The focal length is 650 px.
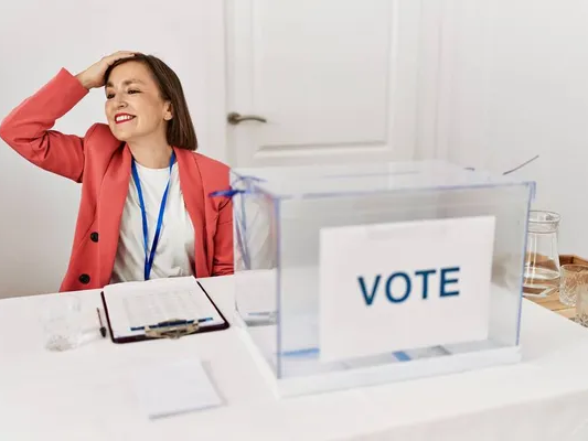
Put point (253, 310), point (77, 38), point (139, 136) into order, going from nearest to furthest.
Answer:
point (253, 310) → point (139, 136) → point (77, 38)

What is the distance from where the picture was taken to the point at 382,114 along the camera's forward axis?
292 centimetres

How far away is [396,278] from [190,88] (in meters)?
1.78

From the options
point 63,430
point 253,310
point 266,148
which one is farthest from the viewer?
point 266,148

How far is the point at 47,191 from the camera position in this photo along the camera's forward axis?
234 cm

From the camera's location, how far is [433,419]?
793 mm

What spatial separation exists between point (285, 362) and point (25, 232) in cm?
178

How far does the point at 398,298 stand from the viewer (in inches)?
34.2

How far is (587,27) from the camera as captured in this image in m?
2.65

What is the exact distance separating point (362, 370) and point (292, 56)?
203 centimetres

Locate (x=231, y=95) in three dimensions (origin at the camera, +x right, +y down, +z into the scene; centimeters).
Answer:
(-25, -50, 260)

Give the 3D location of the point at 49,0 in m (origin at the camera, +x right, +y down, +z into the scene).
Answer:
(-0.85, -0.76, 2.23)

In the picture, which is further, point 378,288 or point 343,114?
point 343,114

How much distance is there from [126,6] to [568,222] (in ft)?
6.60

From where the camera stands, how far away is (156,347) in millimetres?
980

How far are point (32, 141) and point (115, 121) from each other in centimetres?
21

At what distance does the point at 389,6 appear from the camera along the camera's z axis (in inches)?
112

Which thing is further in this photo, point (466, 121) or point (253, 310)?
point (466, 121)

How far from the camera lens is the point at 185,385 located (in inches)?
33.6

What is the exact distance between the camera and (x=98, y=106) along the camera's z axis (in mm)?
2352

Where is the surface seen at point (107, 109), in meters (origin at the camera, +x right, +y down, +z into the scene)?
(-0.45, -0.27, 1.56)

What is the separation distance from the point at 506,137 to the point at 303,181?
7.60 ft

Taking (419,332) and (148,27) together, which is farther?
(148,27)
